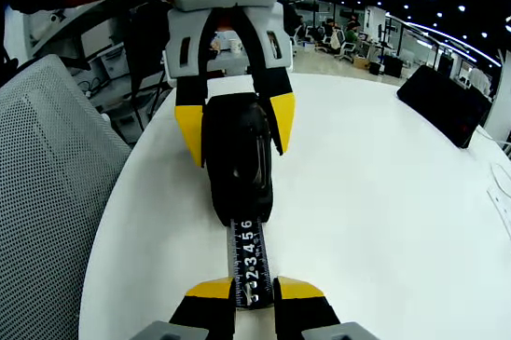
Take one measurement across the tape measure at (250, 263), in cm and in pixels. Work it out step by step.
Actual size ≈ 2.2 cm
Edge pixels: (233, 265), (267, 262)
Size in the image = sqrt((267 - 233)^2 + (265 - 262)^2) = 34 px
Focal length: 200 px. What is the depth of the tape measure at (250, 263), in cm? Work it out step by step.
Depth = focal length * actual size / size in the image = 200 * 2.2 / 34 = 12.9 cm
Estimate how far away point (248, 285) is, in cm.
10.9
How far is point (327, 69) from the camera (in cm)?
283.4
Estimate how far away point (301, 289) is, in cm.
8.9
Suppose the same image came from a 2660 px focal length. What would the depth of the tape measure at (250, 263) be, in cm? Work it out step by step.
Depth = focal length * actual size / size in the image = 2660 * 2.2 / 34 = 172.1 cm
